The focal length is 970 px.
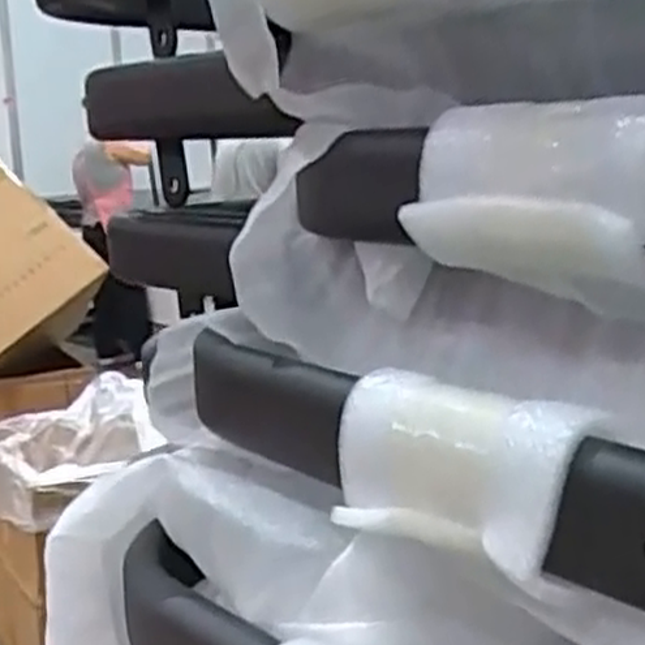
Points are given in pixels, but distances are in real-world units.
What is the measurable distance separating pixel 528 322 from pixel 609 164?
0.09m

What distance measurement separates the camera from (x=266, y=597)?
336 millimetres

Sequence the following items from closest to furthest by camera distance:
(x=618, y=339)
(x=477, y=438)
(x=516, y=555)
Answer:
1. (x=516, y=555)
2. (x=477, y=438)
3. (x=618, y=339)

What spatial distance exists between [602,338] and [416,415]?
0.223 ft

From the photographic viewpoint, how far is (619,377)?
0.30 metres

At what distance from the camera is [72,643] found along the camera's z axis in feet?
1.23

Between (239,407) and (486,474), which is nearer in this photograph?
(486,474)

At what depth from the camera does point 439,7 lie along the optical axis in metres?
0.31

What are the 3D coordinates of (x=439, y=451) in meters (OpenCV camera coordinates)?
(0.034, 0.038, 0.282)

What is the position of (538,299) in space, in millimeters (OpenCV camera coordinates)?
(73, -8, 326)

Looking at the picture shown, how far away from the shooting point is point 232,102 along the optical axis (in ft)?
1.49

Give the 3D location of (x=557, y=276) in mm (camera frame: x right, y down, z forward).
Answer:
(71, -14, 290)

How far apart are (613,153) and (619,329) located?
0.07 metres

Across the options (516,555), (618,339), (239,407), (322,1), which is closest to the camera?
(516,555)

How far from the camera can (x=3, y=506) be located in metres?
2.48

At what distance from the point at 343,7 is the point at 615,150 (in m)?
0.12

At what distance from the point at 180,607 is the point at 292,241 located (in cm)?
17.0

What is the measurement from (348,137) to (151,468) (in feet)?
0.46

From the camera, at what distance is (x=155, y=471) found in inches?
13.96

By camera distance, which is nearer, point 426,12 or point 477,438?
point 477,438

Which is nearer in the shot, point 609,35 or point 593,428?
point 593,428

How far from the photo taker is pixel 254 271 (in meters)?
0.37

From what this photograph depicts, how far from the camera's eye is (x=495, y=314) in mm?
344
